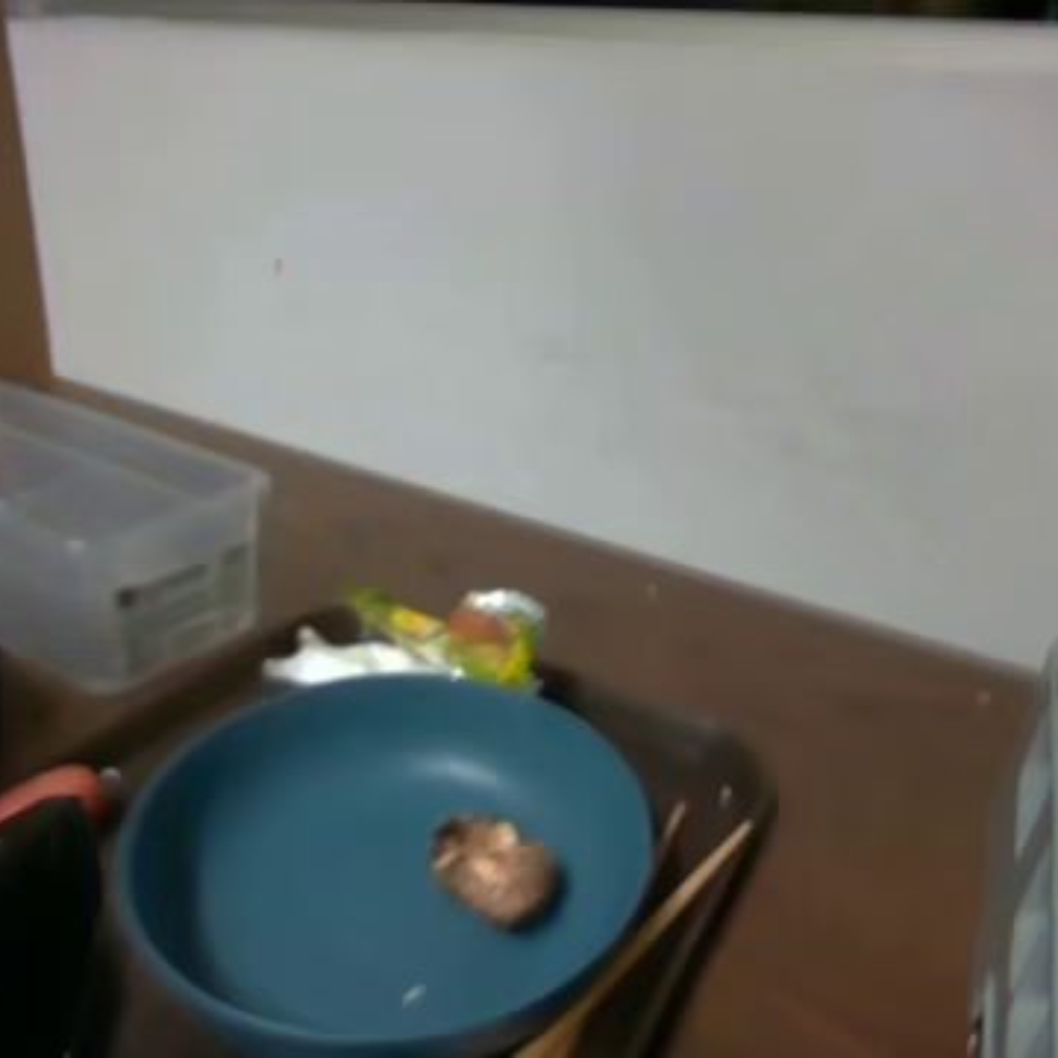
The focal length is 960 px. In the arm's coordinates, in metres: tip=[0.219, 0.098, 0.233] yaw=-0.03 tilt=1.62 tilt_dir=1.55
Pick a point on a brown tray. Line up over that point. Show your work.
Brown tray: at (692, 762)
Where the gripper would land: below the image
Gap right in the image ≈ 0.065 m
Gap up in the image ≈ 0.344 m
Image right, in the arm's axes = (cos(yaw), sin(yaw)) = (cos(-0.03), sin(-0.03)) = (1.000, -0.030)
Image up, in the arm's axes = (-sin(yaw), cos(yaw)) = (0.030, 1.000)
Move = gap right · image right + gap up · image up = 0.065 · (1.000, -0.030) + 0.344 · (0.030, 1.000) = (0.075, 0.342) m
New position = tip + move = (0.219, 0.098) + (0.075, 0.342) = (0.294, 0.440) m
Distance to move = √(0.075² + 0.342²) = 0.350 m
Lined up to begin with (within 0.02 m)? 0.350 ≥ 0.02, so no
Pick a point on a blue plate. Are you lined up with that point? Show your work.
Blue plate: at (292, 924)
Where the gripper would land: below the image
Gap right in the image ≈ -0.107 m
Gap up in the image ≈ 0.215 m
Image right, in the arm's axes = (cos(yaw), sin(yaw)) = (cos(-0.03), sin(-0.03)) = (1.000, -0.030)
Image up, in the arm's axes = (-sin(yaw), cos(yaw)) = (0.030, 1.000)
Move = gap right · image right + gap up · image up = -0.107 · (1.000, -0.030) + 0.215 · (0.030, 1.000) = (-0.101, 0.218) m
New position = tip + move = (0.219, 0.098) + (-0.101, 0.218) = (0.118, 0.316) m
Distance to move = √((-0.101)² + 0.218²) = 0.240 m
Lined up (within 0.02 m)? 0.240 ≥ 0.02, so no
